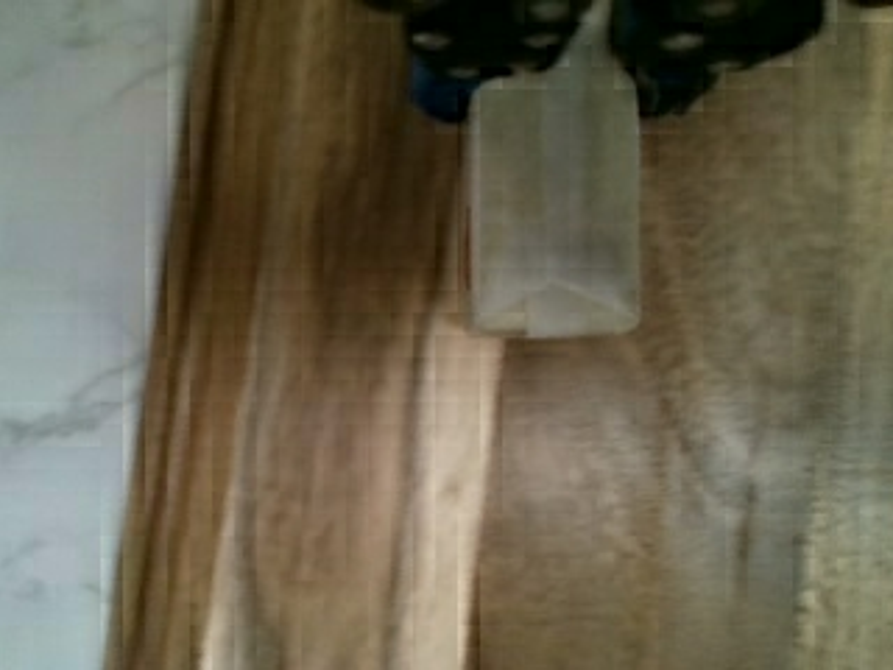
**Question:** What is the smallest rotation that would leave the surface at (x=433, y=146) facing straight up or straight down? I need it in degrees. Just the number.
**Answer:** 0

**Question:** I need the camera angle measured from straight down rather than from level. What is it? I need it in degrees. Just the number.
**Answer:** 7

